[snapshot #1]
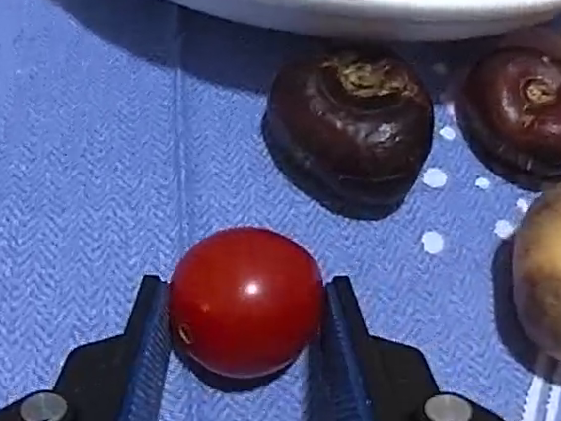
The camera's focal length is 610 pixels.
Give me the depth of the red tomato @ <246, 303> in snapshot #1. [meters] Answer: 0.108
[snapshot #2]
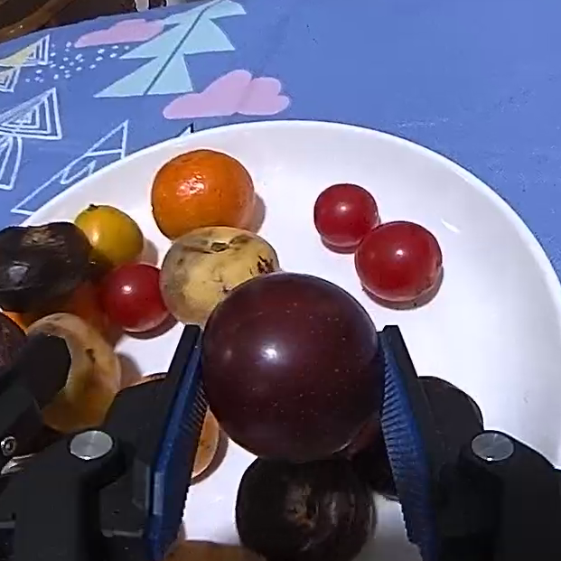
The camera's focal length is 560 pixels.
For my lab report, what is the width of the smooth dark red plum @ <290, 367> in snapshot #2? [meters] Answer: 0.036
